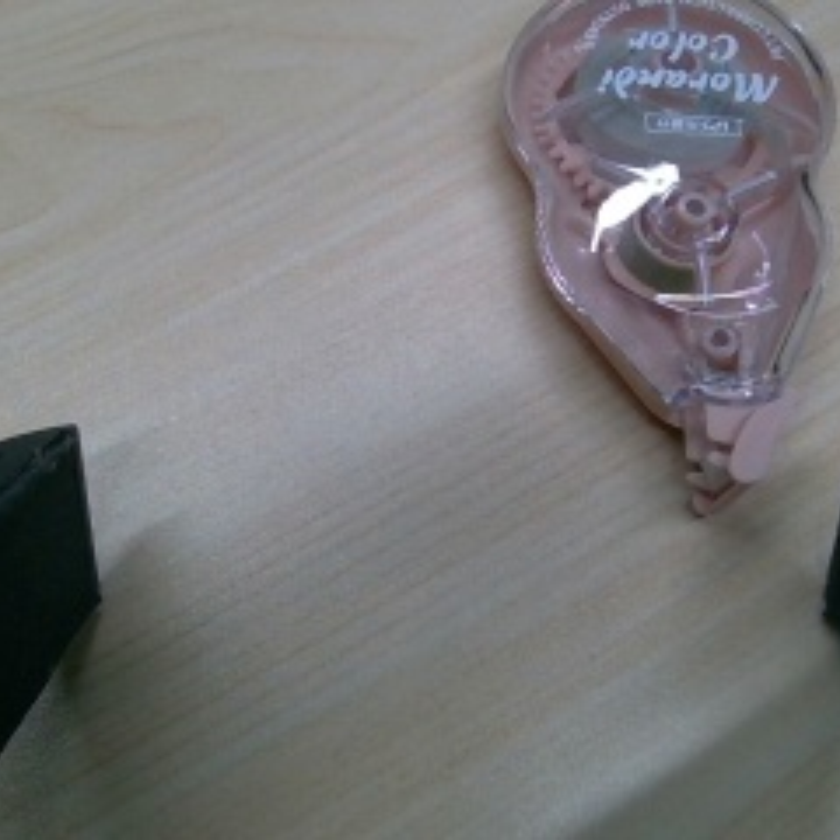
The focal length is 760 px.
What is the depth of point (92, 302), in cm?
11.9
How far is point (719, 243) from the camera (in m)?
0.11
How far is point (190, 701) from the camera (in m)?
0.09
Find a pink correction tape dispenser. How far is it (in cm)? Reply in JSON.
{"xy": [666, 92], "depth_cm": 11.5}
